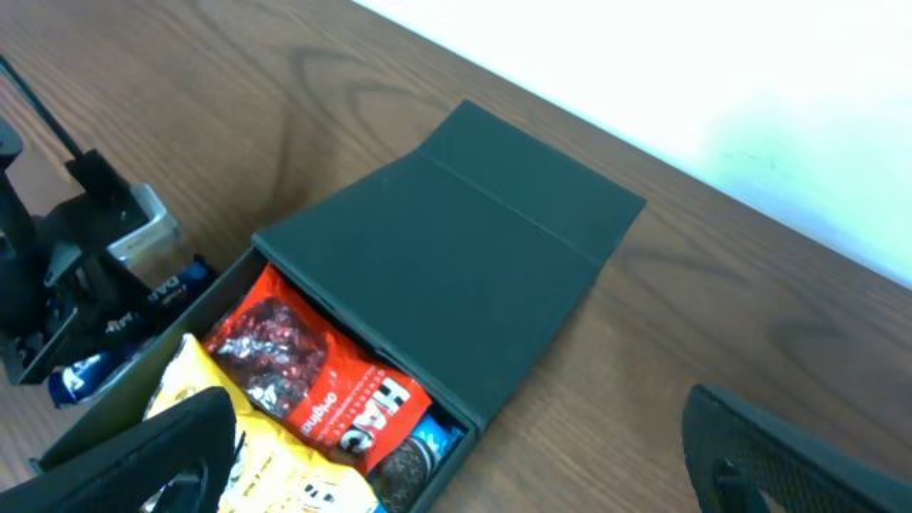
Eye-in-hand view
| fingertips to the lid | 26 centimeters |
